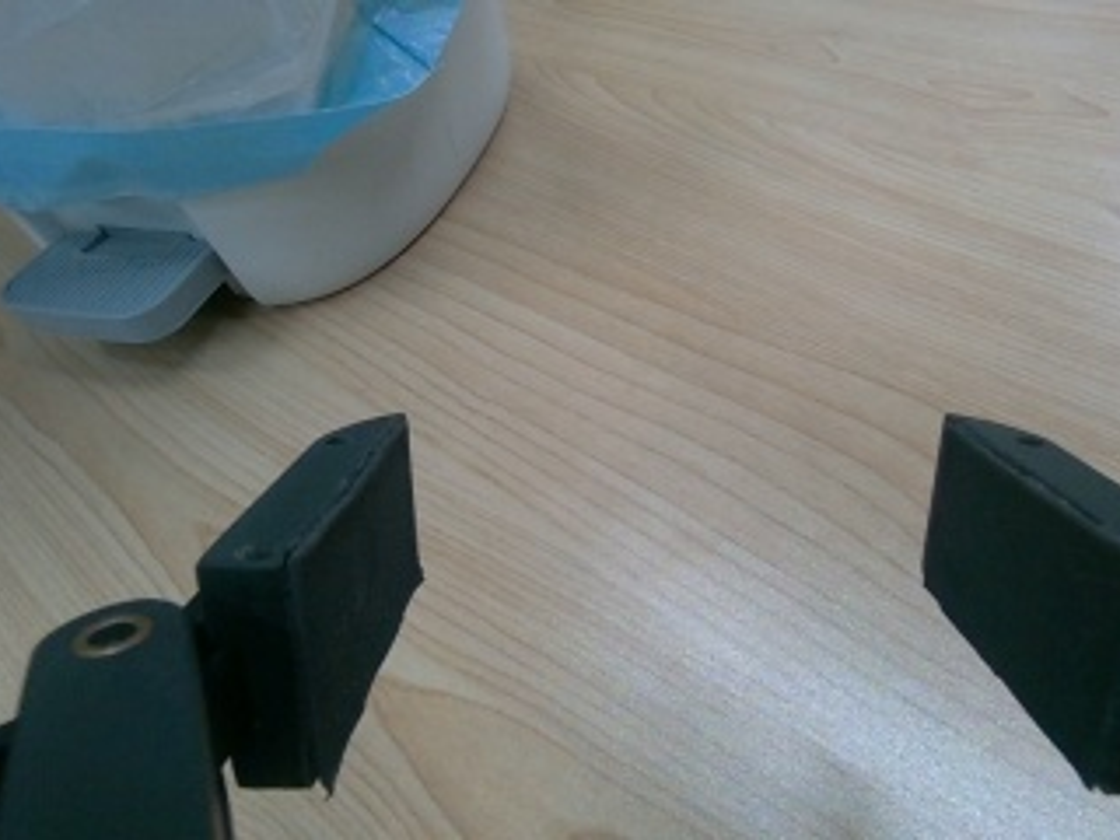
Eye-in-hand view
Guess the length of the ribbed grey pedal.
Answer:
7.2 cm.
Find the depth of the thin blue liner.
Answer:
19.8 cm.
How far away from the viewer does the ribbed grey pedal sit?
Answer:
24.0 cm.
